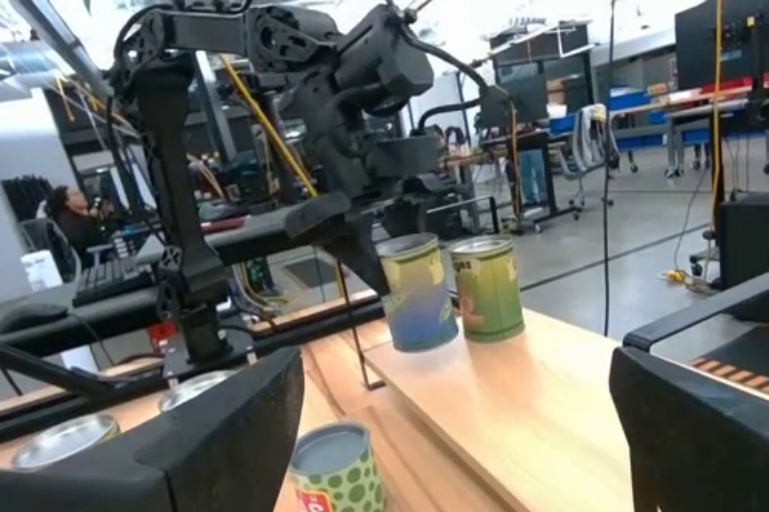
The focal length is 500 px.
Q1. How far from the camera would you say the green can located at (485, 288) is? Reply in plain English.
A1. From the lens, the green can located at (485, 288) is about 50.8 centimetres away.

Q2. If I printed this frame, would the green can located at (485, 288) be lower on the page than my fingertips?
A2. No.

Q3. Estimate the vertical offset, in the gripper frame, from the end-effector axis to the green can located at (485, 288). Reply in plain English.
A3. The gripper's vertical error to the green can located at (485, 288), expressed in its own frame, is 13.2 centimetres down.

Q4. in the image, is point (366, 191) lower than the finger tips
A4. No.

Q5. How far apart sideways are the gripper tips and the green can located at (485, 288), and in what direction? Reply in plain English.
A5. The horizontal offset in the image from the tool tip to the green can located at (485, 288) is 5.8 centimetres right.

